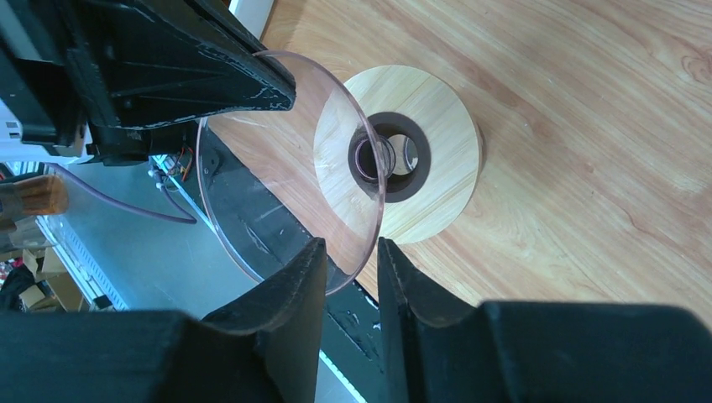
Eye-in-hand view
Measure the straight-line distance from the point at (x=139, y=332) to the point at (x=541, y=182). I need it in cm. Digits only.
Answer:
35.2
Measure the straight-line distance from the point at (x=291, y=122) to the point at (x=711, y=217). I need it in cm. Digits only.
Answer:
32.2
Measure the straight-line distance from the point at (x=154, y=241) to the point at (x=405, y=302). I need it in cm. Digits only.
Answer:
67.8
